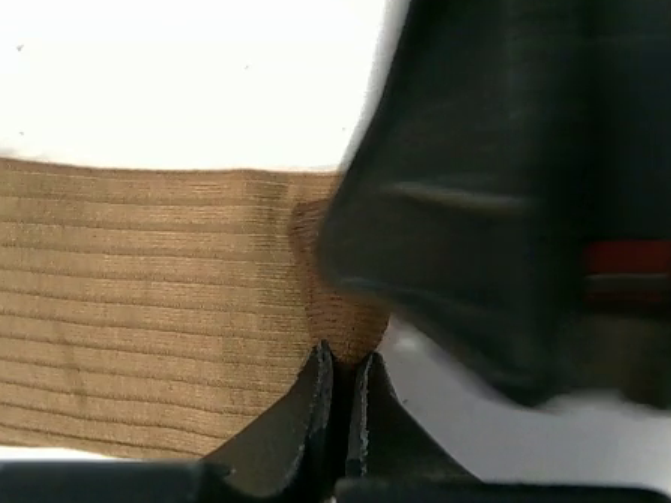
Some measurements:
<question>I want the one farther from the camera, the spot at pixel column 12, row 96 or the spot at pixel column 664, row 286.</question>
<answer>the spot at pixel column 12, row 96</answer>
<question>Let me know the depth of the spot at pixel column 515, row 340. Measure in cm.</question>
<answer>8.0cm</answer>
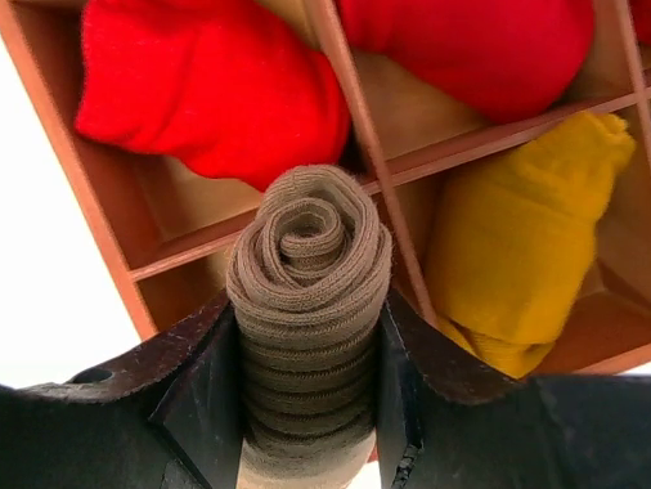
<question>I want the one farther from the camera, the spot at pixel column 615, row 158 or the spot at pixel column 234, row 442.</question>
<answer>the spot at pixel column 615, row 158</answer>
<question>Let me know the depth of the spot at pixel column 561, row 164. Measure in cm.</question>
<answer>15.4cm</answer>
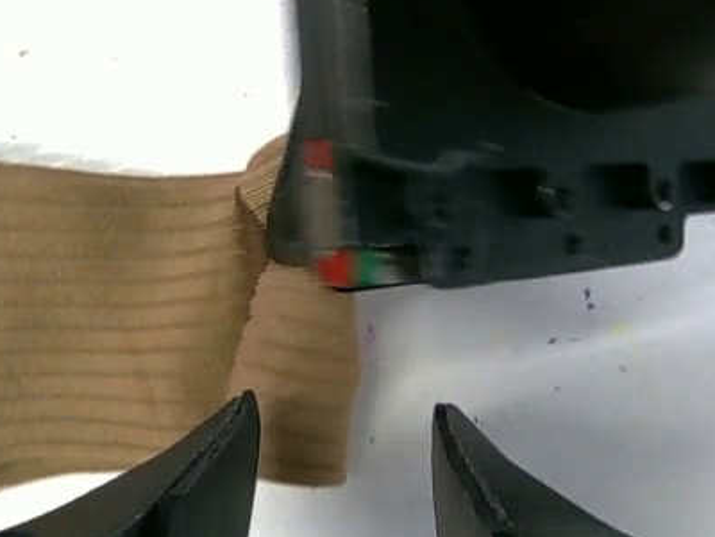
<question>I want the one farther from the camera, the spot at pixel column 142, row 451 or the spot at pixel column 431, row 110.</question>
<answer>the spot at pixel column 142, row 451</answer>
<question>Let me know the depth of the spot at pixel column 115, row 170. Measure in cm.</question>
<answer>19.7cm</answer>
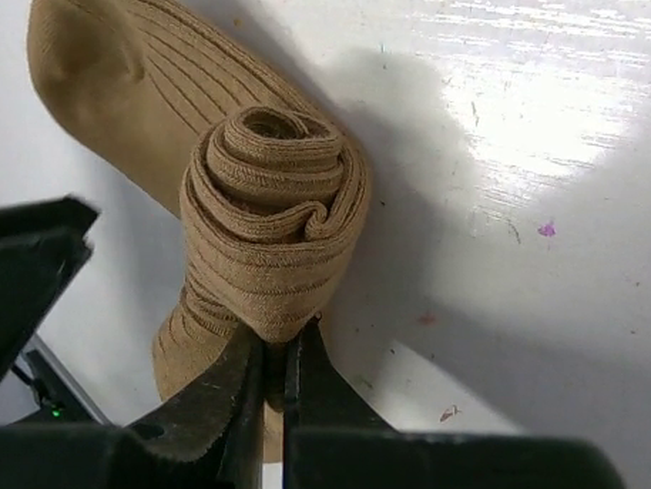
<question>I want the one farther from the camera, the spot at pixel column 399, row 325 or the spot at pixel column 111, row 238.</question>
<answer>the spot at pixel column 111, row 238</answer>
<question>Let me know the depth of the spot at pixel column 43, row 76. Measure in cm.</question>
<answer>16.9cm</answer>
